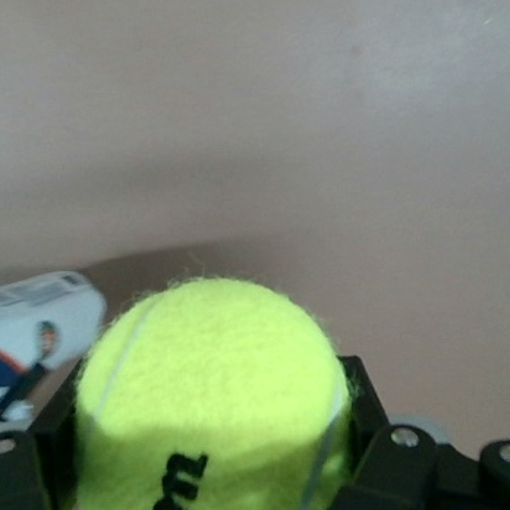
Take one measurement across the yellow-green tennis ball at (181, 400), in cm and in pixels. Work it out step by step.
True size ~ 6.1 cm
Edges: (76, 400), (348, 400)
Apparent size = 348 - 76 = 272 px
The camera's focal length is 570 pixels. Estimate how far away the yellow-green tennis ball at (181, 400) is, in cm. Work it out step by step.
Distance from the camera = focal length * true size / apparent size = 570 * 6.1 / 272 = 12.8 cm
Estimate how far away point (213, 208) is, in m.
0.506
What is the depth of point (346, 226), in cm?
50.4
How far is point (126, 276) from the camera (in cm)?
51.6
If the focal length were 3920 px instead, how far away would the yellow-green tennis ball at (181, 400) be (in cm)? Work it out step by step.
Distance from the camera = focal length * true size / apparent size = 3920 * 6.1 / 272 = 87.9 cm
